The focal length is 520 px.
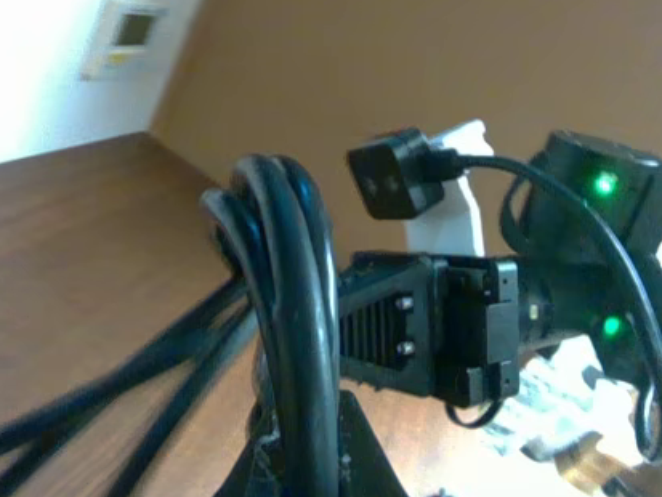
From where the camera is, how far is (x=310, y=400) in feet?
0.22

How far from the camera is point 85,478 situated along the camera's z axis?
1.514ft

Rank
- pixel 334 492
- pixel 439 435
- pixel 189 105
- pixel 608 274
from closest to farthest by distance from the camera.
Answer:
1. pixel 334 492
2. pixel 608 274
3. pixel 439 435
4. pixel 189 105

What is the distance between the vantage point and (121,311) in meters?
0.63

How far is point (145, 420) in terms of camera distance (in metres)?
0.54

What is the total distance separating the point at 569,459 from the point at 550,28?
2356mm

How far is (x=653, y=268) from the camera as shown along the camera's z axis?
0.951 ft

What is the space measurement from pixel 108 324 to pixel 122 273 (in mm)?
97

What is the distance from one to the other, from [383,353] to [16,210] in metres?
0.62

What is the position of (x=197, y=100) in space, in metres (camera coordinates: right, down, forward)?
(-0.255, -0.284, 0.984)

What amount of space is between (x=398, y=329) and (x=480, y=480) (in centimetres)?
60.3

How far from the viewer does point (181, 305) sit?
70.0 cm

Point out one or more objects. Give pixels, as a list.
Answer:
- cords [290, 313]

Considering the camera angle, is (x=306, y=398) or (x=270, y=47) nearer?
(x=306, y=398)

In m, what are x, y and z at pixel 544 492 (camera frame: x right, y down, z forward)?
(0.960, 1.103, 2.376)

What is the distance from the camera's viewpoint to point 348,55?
0.88 m

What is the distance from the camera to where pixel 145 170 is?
2.992 feet

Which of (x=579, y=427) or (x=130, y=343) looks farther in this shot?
(x=579, y=427)
